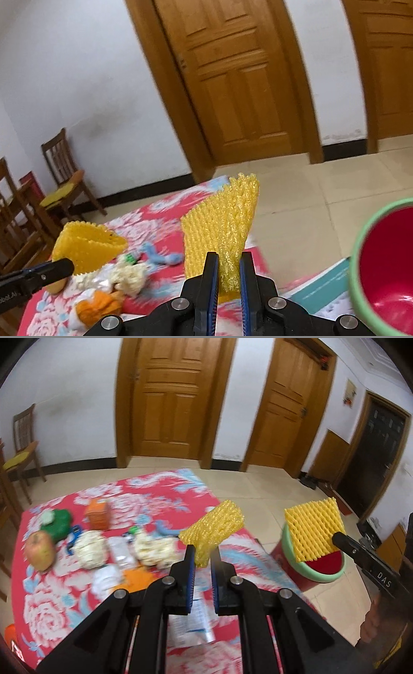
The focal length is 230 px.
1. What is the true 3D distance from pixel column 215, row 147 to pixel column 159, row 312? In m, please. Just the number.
1.90
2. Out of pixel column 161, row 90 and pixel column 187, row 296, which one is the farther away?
pixel column 161, row 90
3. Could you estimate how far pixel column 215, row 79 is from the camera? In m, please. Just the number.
1.68
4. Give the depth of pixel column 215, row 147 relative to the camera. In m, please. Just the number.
1.95
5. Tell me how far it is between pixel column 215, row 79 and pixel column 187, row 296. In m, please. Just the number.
1.76
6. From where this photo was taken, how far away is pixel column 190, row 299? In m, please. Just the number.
0.08
